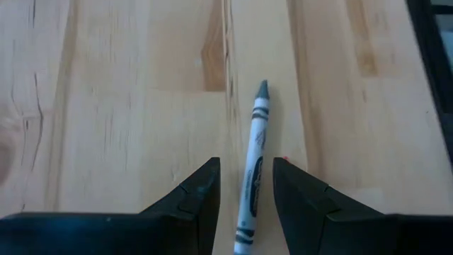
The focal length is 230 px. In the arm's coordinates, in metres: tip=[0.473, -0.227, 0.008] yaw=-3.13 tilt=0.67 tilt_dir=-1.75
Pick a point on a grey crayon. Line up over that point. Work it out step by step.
Grey crayon: at (255, 153)
Spot straight below the gripper: (246, 170)
Offset right in the image ≈ 0.005 m
Offset up in the image ≈ 0.009 m
Image right, in the arm's axes = (cos(yaw), sin(yaw)) = (cos(-3.13), sin(-3.13)) = (-1.000, -0.012)
Image up, in the arm's axes = (-sin(yaw), cos(yaw)) = (0.012, -1.000)
Move = offset right × image right + offset up × image up = 0.005 × (-1.000, -0.012) + 0.009 × (0.012, -1.000) = (-0.005, -0.009) m
New position = tip + move = (0.473, -0.227) + (-0.005, -0.009) = (0.468, -0.236) m
Length of the move = √((-0.005)² + (-0.009)²) = 0.010 m
Lined up before moving (within 0.02 m)? 0.010 < 0.02, so yes
